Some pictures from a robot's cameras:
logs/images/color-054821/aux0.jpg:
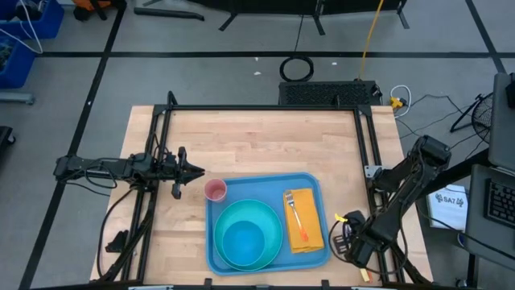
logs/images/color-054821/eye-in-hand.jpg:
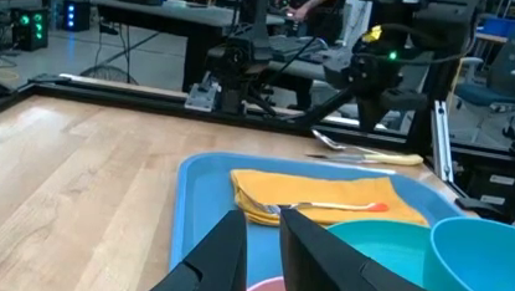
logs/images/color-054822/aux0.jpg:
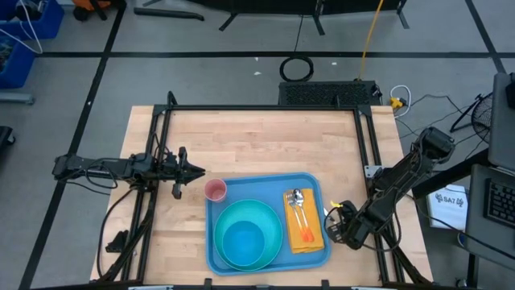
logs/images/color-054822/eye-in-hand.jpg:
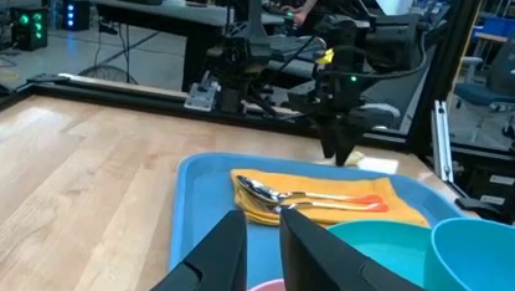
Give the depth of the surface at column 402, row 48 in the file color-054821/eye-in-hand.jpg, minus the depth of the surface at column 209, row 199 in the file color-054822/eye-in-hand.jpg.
10.8 cm
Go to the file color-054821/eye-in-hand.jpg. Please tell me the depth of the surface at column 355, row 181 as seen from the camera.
58.5 cm
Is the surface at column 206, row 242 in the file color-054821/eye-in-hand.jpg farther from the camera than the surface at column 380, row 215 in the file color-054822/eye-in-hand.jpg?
no
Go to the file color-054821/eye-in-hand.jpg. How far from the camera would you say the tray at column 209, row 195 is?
48.4 cm
